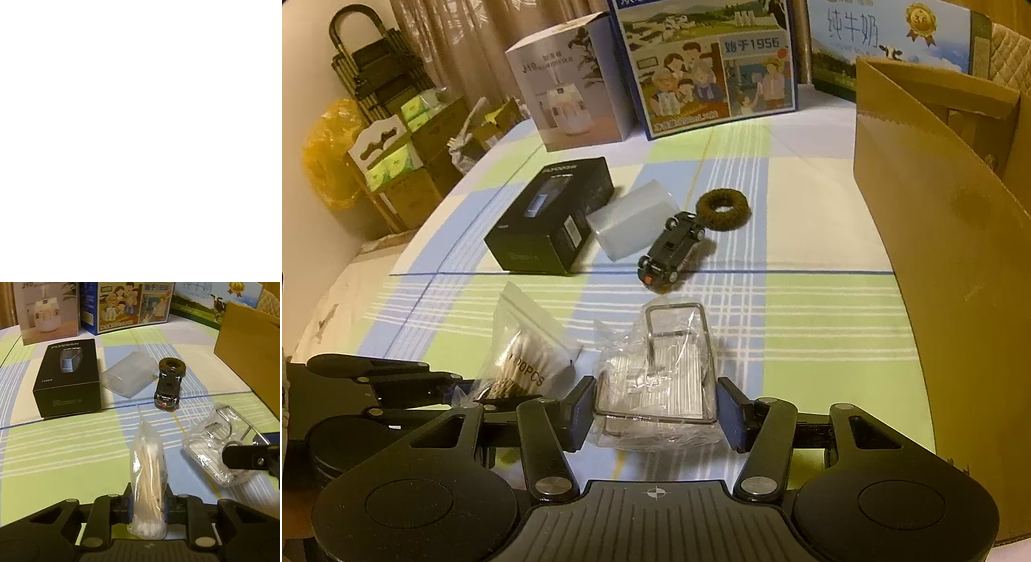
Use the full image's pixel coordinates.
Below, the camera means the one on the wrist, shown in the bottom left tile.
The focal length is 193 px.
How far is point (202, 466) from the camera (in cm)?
17.1
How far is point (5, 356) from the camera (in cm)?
29.7
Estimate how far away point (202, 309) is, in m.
0.47
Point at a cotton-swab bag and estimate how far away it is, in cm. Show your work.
Position in the image: (149, 483)
Edges: (130, 477), (166, 478)
Apparent span = sqrt((166 - 130)^2 + (478 - 477)^2) = 36 px
Actual span ≈ 2.5 cm
Depth = focal length * actual span / apparent span = 193 * 2.5 / 36 = 13.4 cm
